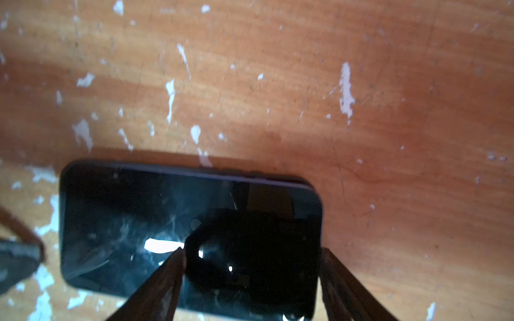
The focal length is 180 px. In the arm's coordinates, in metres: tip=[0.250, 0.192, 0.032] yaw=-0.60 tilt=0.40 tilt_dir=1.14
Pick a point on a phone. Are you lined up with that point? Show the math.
Phone: pixel (125, 222)
Going straight down, the gripper lands at: (250, 251)
Offset right in the image ≈ -0.073 m
Offset up in the image ≈ 0.014 m
Image right, in the arm's axes = (cos(yaw), sin(yaw)) = (cos(-0.60), sin(-0.60)) = (0.825, -0.565)
Image up, in the arm's axes = (-sin(yaw), cos(yaw)) = (0.565, 0.825)
Move = offset right × image right + offset up × image up = -0.073 × (0.825, -0.565) + 0.014 × (0.565, 0.825) = (-0.052, 0.053) m
Target = tip + move = (0.250, 0.192) + (-0.052, 0.053) = (0.198, 0.245) m
Distance to move = √((-0.052)² + 0.053²) = 0.074 m
Lined up (within 0.02 m)? 0.074 ≥ 0.02, so no
